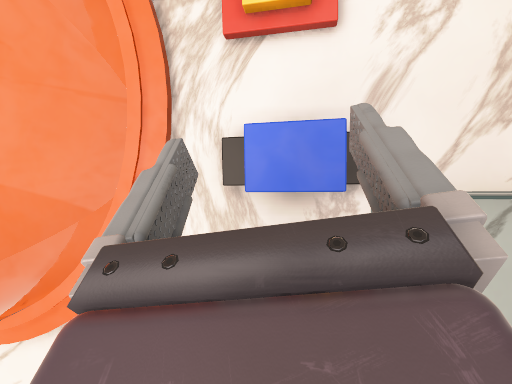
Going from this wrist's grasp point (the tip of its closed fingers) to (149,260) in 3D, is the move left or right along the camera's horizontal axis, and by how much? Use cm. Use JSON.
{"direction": "left", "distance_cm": 3.5}

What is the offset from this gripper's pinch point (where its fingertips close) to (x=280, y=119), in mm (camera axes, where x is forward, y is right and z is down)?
(177, 26, -65)

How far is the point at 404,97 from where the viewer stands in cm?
29.9

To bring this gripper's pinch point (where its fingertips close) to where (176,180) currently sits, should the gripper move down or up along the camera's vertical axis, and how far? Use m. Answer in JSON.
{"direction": "down", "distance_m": 0.023}

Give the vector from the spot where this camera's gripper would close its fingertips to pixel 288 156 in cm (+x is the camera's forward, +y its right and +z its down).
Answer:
(9.9, 2.6, -0.6)

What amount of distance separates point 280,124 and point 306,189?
0.07 metres

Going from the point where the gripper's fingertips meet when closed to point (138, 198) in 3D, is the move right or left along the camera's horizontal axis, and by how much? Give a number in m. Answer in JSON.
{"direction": "left", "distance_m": 0.057}

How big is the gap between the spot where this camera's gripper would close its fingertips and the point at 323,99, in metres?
0.20

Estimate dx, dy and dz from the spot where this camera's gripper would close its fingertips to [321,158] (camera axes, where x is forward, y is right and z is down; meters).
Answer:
(0.094, 0.057, -0.003)

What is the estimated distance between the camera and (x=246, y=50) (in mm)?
330

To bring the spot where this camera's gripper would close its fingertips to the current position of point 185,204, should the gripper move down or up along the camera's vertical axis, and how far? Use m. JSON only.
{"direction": "down", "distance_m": 0.036}

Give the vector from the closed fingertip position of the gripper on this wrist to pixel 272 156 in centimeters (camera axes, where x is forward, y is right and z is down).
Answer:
(10.2, 1.0, -0.7)

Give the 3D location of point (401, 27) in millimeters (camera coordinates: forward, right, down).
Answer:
(295, 169, -191)

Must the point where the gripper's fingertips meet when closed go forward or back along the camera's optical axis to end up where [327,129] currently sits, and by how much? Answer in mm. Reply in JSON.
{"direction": "forward", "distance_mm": 91}

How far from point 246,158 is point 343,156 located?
94 mm

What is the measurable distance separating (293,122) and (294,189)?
0.07 m

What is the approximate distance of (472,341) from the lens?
41 millimetres

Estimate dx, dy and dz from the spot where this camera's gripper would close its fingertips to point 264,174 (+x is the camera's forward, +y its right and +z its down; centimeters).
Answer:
(10.5, 0.2, 1.1)

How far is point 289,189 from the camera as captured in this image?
252 millimetres

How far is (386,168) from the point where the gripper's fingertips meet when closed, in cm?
7.4
